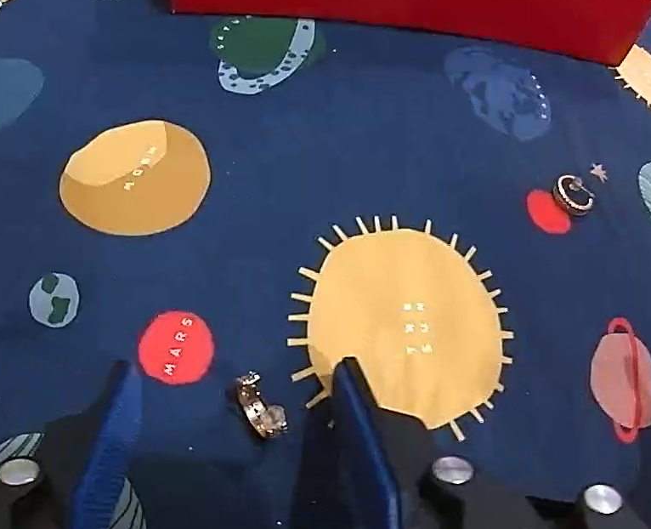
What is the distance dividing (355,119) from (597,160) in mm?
112

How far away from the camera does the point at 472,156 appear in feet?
0.607

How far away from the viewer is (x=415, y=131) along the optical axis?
0.184 meters

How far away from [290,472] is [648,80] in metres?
0.291

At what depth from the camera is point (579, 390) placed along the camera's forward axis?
14.9 cm

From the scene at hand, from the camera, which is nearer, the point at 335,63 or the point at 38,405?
the point at 38,405

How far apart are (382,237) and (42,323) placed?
10.0cm

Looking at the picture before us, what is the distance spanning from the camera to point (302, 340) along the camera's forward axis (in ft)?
0.449

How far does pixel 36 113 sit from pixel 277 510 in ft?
0.479

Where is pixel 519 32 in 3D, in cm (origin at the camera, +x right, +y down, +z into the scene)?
(9.7, -10.7, 22.2)

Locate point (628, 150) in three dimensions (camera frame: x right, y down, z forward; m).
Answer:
(0.147, -0.050, 0.215)

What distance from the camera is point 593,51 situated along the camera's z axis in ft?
0.774

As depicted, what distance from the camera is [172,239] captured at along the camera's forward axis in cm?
14.2

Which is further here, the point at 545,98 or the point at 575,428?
the point at 545,98

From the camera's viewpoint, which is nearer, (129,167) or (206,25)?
(129,167)

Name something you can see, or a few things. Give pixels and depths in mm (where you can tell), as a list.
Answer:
- navy bedsheet [149, 91]: 168 mm
- small gold ring [261, 407]

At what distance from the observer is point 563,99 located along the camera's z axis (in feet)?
0.717

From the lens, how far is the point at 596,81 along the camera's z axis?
236 millimetres
